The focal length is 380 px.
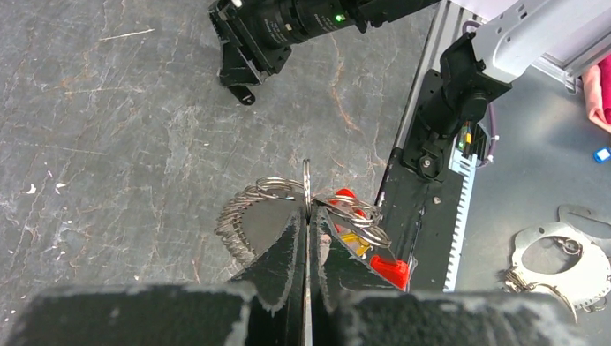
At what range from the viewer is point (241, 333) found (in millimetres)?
33

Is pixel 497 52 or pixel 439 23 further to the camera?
pixel 439 23

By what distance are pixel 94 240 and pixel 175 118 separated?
0.166m

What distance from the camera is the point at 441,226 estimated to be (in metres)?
0.508

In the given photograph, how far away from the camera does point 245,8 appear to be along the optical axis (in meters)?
0.387

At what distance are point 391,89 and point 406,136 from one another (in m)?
0.085

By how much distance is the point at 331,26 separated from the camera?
368 mm

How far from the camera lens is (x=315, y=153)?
505 mm

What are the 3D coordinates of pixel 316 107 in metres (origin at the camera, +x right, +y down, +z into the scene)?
(0.016, -0.093, 0.537)

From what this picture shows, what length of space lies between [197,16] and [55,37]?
0.591 ft

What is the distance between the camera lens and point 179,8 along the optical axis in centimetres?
54.1

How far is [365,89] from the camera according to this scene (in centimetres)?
57.5

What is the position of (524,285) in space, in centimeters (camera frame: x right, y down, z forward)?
(28.9, 14.9, 49.7)

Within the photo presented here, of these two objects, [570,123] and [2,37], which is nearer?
[2,37]

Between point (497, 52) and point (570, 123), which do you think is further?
point (570, 123)

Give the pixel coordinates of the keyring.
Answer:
(307, 178)

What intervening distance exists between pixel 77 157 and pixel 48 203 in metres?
0.056

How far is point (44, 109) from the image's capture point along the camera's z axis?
16.94 inches
